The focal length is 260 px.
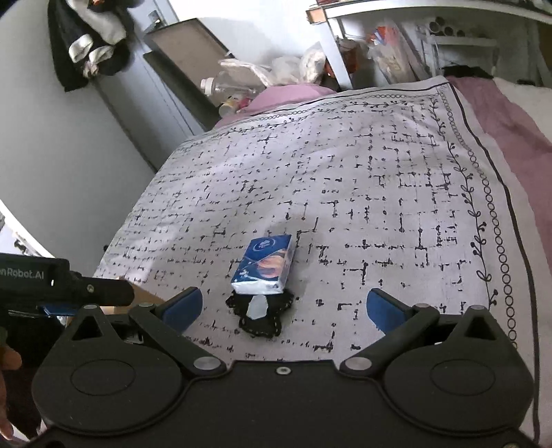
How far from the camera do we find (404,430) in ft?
0.109

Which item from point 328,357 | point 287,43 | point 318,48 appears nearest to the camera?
point 328,357

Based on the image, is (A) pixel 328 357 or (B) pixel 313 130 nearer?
(A) pixel 328 357

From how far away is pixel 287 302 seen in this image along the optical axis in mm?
237

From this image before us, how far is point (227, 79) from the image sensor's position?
0.772 meters

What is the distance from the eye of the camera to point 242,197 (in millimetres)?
416

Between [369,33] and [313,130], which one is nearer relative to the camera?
[313,130]

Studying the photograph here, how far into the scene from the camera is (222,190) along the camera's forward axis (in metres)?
0.459

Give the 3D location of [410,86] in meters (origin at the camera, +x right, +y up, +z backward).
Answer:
(0.276, 0.306, -0.450)

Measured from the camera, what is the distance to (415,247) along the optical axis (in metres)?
0.235

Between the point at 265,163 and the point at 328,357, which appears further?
the point at 265,163

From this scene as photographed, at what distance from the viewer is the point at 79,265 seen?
3.619 feet

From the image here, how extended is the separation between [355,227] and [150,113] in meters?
1.476

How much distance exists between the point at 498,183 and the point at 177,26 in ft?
3.756

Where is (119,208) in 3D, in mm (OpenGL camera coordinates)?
(-1030, 118, -1388)

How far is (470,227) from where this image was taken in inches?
8.63

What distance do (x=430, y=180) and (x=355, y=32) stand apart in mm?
867

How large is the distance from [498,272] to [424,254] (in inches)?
3.27

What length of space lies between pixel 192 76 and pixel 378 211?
809 millimetres

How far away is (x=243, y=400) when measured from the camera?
44mm

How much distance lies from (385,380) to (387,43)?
3.083 ft

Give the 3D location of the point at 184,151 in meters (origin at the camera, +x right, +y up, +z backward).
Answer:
(-0.279, 0.213, -0.665)

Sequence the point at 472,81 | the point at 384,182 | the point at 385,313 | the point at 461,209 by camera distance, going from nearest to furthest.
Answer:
the point at 385,313
the point at 461,209
the point at 384,182
the point at 472,81
